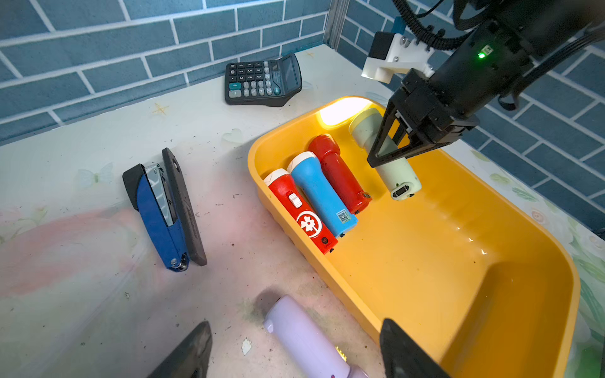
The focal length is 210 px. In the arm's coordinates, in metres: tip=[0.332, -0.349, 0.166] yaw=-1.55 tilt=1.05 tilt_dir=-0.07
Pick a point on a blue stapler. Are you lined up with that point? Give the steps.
Blue stapler: pixel (164, 207)
Where the gripper would land if lowered vertically: (272, 338)
Offset right in the image ~ -0.135 m
Offset up in the image ~ 0.123 m
Image right, in the arm's axes = (cos(yaw), sin(yaw)) = (cos(-1.55), sin(-1.55)) = (0.021, -1.000)
Image up, in the arm's axes = (-sin(yaw), cos(yaw)) = (1.000, 0.021)
Move = offset right * image right + offset up * image up = -0.135 * (0.021, -1.000) + 0.123 * (1.000, 0.021) = (0.120, 0.138) m
Goal = tip + move = (0.332, -0.349) + (0.120, 0.138) = (0.452, -0.211) m
Distance to move = sqrt(0.120**2 + 0.138**2) = 0.183 m
Lined up (within 0.02 m)? 0.183 >= 0.02, so no
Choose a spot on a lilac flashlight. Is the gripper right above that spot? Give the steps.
Lilac flashlight: pixel (304, 337)
Where the gripper would land if lowered vertically: (272, 338)
Offset right in the image ~ 0.027 m
Offset up in the image ~ -0.001 m
Image right, in the arm's axes = (cos(yaw), sin(yaw)) = (cos(-1.55), sin(-1.55)) = (0.021, -1.000)
Image up, in the arm's axes = (-sin(yaw), cos(yaw)) = (1.000, 0.021)
Move = offset right * image right + offset up * image up = 0.027 * (0.021, -1.000) + (-0.001) * (1.000, 0.021) = (0.000, -0.027) m
Goal = tip + move = (0.332, -0.349) + (0.000, -0.027) = (0.332, -0.376) m
Distance to move = sqrt(0.000**2 + (-0.027)**2) = 0.027 m
Lined up (within 0.02 m)? 0.027 >= 0.02, so no
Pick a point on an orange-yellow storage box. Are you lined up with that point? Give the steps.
Orange-yellow storage box: pixel (426, 262)
Where the gripper would land if lowered vertically: (272, 338)
Offset right in the image ~ 0.204 m
Offset up in the image ~ 0.083 m
Image right, in the arm's axes = (cos(yaw), sin(yaw)) = (cos(-1.55), sin(-1.55)) = (0.021, -1.000)
Image up, in the arm's axes = (-sin(yaw), cos(yaw)) = (1.000, 0.021)
Move = offset right * image right + offset up * image up = 0.204 * (0.021, -1.000) + 0.083 * (1.000, 0.021) = (0.087, -0.202) m
Goal = tip + move = (0.332, -0.349) + (0.087, -0.202) = (0.419, -0.551) m
Distance to move = sqrt(0.087**2 + (-0.202)**2) = 0.220 m
Lined up (within 0.02 m)? 0.220 >= 0.02, so no
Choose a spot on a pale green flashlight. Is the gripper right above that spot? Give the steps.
Pale green flashlight: pixel (393, 170)
Where the gripper would land if lowered vertically: (272, 338)
Offset right in the image ~ 0.143 m
Offset up in the image ~ 0.173 m
Image right, in the arm's axes = (cos(yaw), sin(yaw)) = (cos(-1.55), sin(-1.55)) = (0.021, -1.000)
Image up, in the arm's axes = (-sin(yaw), cos(yaw)) = (1.000, 0.021)
Move = offset right * image right + offset up * image up = 0.143 * (0.021, -1.000) + 0.173 * (1.000, 0.021) = (0.176, -0.139) m
Goal = tip + move = (0.332, -0.349) + (0.176, -0.139) = (0.508, -0.488) m
Distance to move = sqrt(0.176**2 + (-0.139)**2) = 0.224 m
Lined up (within 0.02 m)? 0.224 >= 0.02, so no
